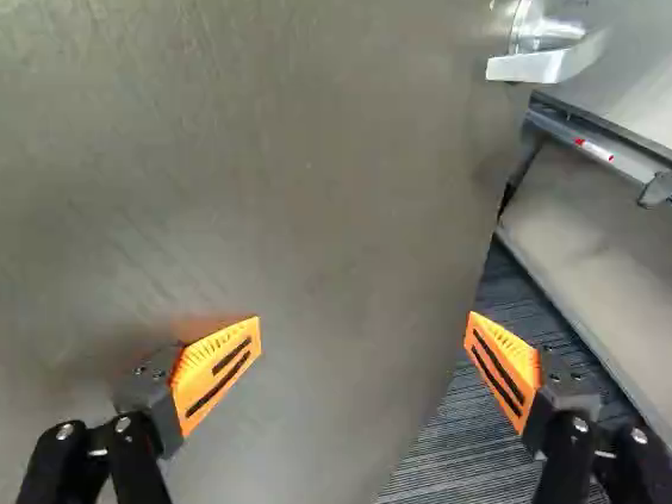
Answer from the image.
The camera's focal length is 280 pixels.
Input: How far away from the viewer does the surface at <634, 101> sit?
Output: Roughly 24.5 inches from the viewpoint.
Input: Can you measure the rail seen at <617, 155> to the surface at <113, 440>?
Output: Close to 39.3 inches.
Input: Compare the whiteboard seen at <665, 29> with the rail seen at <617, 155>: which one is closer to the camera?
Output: Looks like the whiteboard.
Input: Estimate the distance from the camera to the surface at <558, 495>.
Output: Looks like 3.0 inches.
